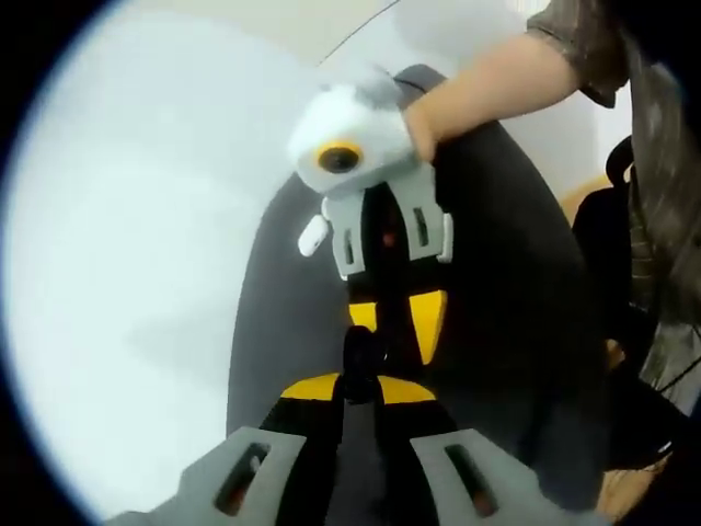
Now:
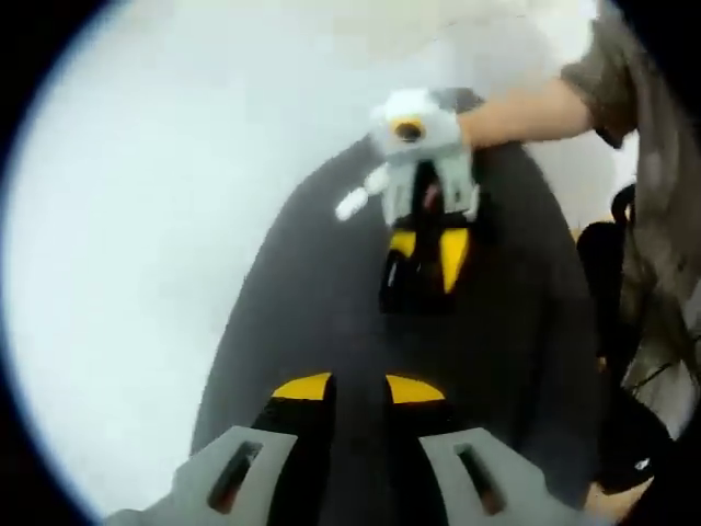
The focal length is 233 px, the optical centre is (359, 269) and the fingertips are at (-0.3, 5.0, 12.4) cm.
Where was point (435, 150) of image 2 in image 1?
[382, 172]
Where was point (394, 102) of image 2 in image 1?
[314, 120]
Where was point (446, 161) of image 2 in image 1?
[400, 182]
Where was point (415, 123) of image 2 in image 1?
[345, 145]
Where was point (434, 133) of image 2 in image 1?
[374, 152]
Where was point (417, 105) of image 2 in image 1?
[344, 118]
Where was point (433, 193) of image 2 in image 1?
[393, 223]
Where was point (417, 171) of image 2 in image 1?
[366, 201]
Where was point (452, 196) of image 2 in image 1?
[417, 232]
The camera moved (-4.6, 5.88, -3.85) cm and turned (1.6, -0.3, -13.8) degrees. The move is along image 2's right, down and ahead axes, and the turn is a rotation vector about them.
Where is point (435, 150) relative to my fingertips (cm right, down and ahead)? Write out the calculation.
In image 1: (382, 172)
Lens distortion: too large to triangulate
Estimated depth ≈ 19.0 cm
Right of the camera ≈ 7.2 cm
Down from the camera ≈ -11.2 cm
From the fingertips = (right, down, depth) − fingertips = (7.2, -11.2, 19.0) − (-0.3, 5.0, 12.4) = (7.5, -16.2, 6.6) cm
If I closed now, would that point be between the fingertips? no
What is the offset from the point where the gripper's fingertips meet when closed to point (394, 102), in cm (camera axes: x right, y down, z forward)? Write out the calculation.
In image 1: (314, 120)
Lens distortion: too large to triangulate
Estimated depth ≈ 16.6 cm
Right of the camera ≈ 3.2 cm
Down from the camera ≈ -14.8 cm
From the fingertips = (right, down, depth) − fingertips = (3.2, -14.8, 16.6) − (-0.3, 5.0, 12.4) = (3.5, -19.8, 4.2) cm
If I closed now, would that point be between the fingertips? no
